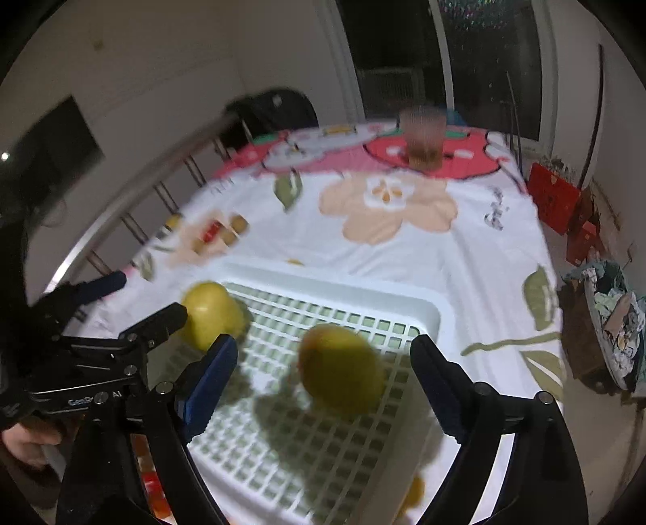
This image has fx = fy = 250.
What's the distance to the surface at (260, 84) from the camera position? It's 1688 millimetres away.
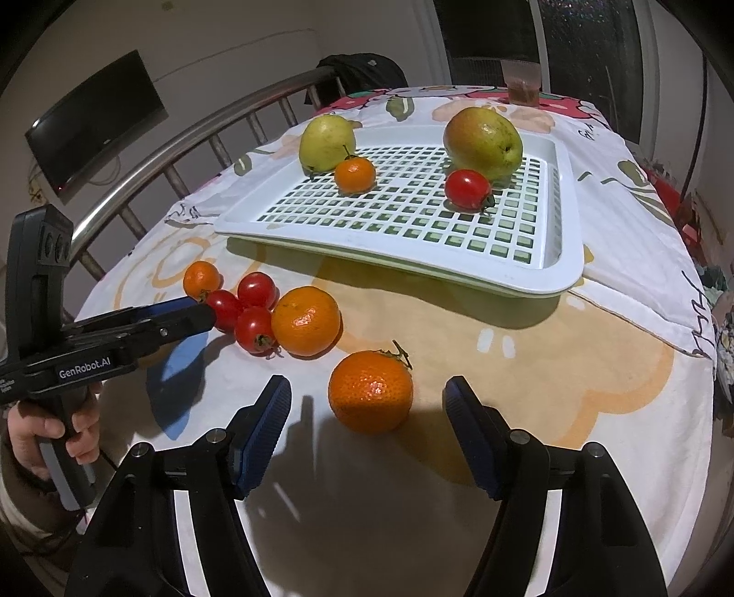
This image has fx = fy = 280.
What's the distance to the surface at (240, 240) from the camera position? It's 278 millimetres away.
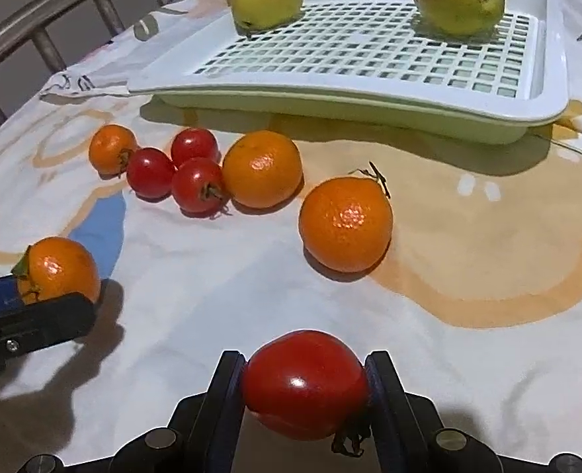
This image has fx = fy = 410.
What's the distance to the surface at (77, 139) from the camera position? It's 325 millimetres away.
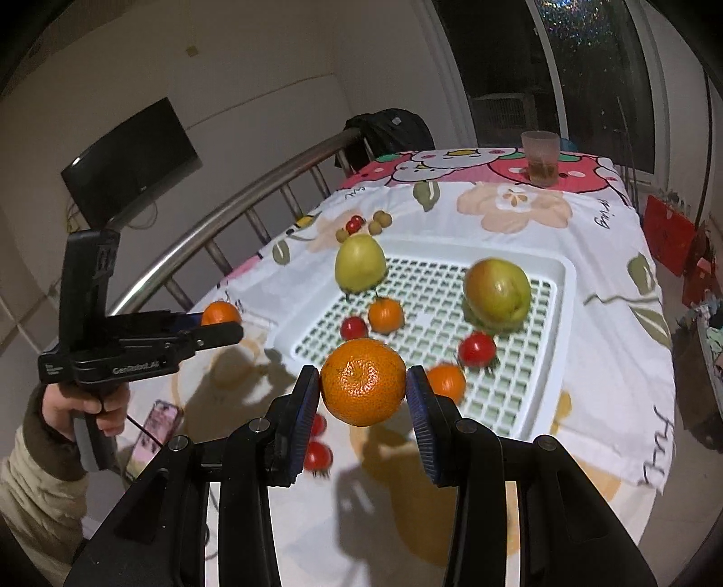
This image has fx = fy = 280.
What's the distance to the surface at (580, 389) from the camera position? It's 180 millimetres away.
